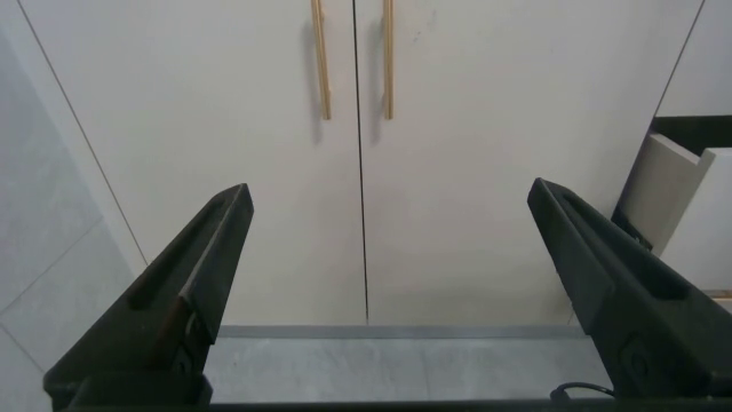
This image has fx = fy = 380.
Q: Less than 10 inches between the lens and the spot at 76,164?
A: No.
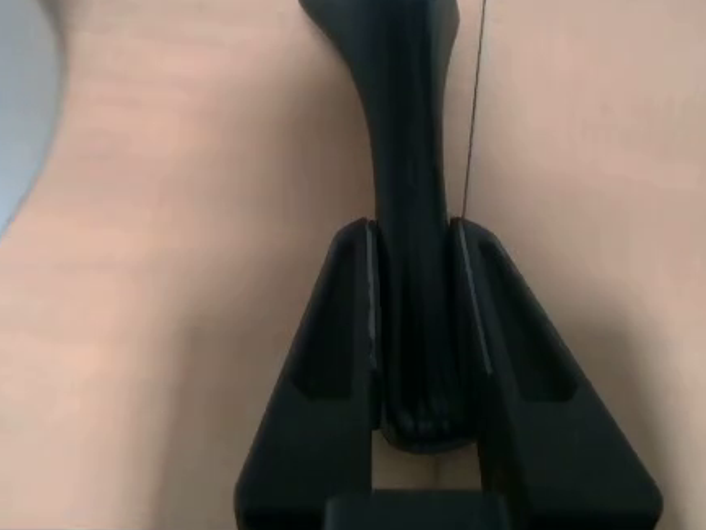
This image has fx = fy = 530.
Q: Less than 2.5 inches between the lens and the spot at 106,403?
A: No.
